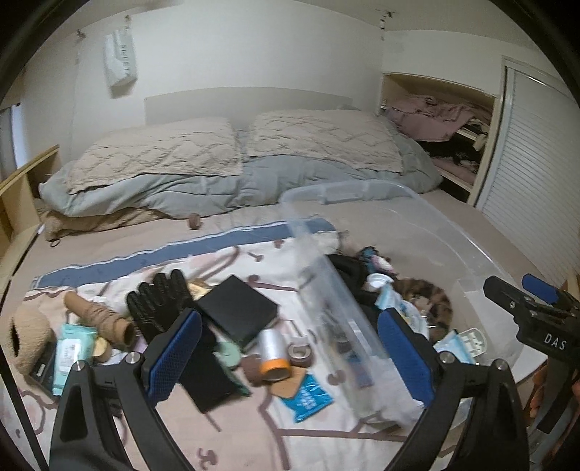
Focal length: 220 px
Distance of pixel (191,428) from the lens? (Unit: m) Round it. 0.22 m
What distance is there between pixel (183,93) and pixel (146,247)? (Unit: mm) 777 mm
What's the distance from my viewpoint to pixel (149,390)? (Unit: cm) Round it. 6 cm
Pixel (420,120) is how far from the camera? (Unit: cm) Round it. 92 cm
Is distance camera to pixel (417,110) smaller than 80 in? Yes
